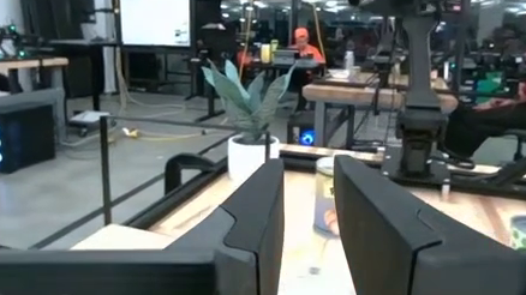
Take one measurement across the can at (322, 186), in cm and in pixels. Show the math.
True span: about 11.1 cm
Endpoints: (320, 159), (327, 234)
Span in the image = sqrt((327 - 320)^2 + (234 - 159)^2) = 75 px
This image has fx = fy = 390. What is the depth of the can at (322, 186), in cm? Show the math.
Distance = focal length * true span / span in the image = 390 * 11.1 / 75 = 57.7 cm
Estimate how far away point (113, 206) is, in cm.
244.3
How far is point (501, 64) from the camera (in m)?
2.177
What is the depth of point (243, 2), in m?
4.524
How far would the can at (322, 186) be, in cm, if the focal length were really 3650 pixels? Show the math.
Distance = focal length * true span / span in the image = 3650 * 11.1 / 75 = 540.2 cm
